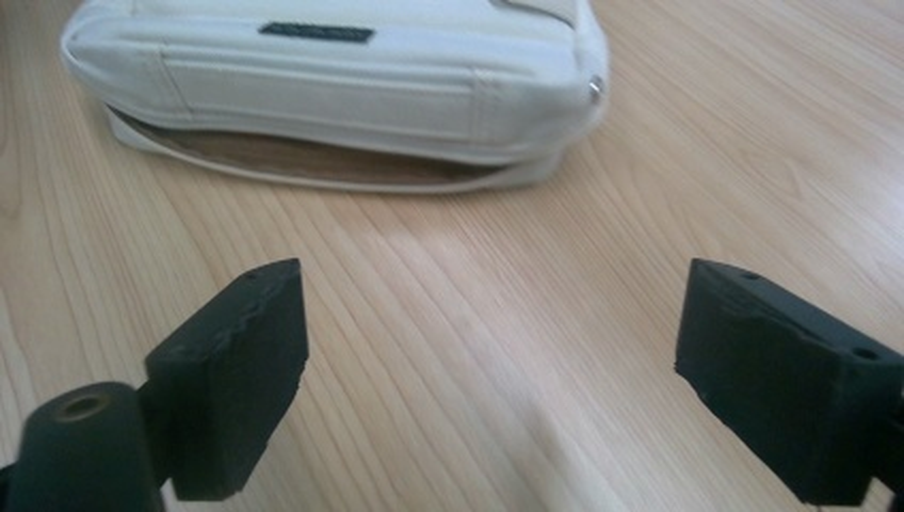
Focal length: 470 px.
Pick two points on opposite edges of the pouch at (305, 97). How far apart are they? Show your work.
True size ≈ 20.4 cm
Opposite edges: (97, 97), (608, 97)
Size in the image = 608 − 97 = 511 px
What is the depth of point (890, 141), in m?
0.22
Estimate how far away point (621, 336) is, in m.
0.17
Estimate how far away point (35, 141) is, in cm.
21.0
